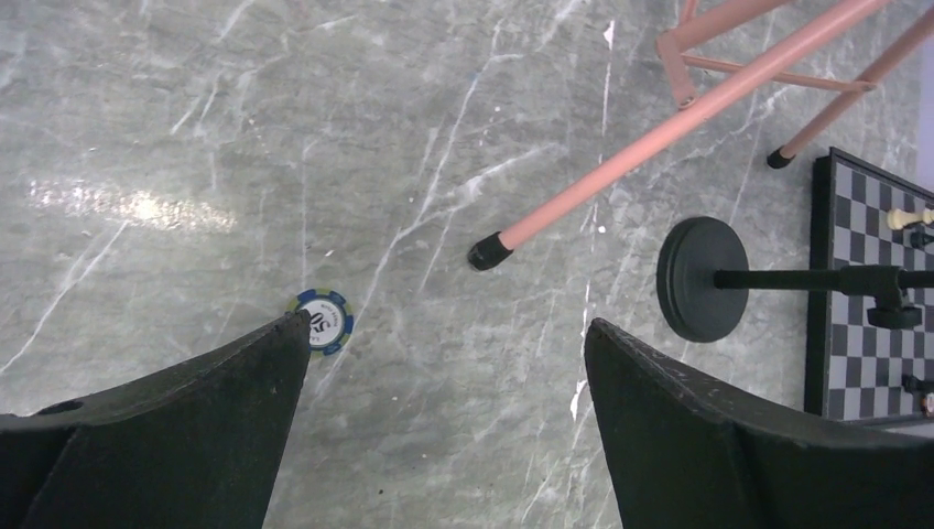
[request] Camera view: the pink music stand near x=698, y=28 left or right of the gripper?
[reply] Right
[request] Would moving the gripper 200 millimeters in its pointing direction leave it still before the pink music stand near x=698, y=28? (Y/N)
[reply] Y
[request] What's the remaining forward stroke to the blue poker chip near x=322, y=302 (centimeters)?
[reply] 7.7 centimeters
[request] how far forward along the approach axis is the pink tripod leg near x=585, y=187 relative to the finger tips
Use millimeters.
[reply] 131 millimeters
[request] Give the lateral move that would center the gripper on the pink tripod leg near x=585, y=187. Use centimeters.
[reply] Right by 7.4 centimeters
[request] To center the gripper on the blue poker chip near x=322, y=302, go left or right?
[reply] Left
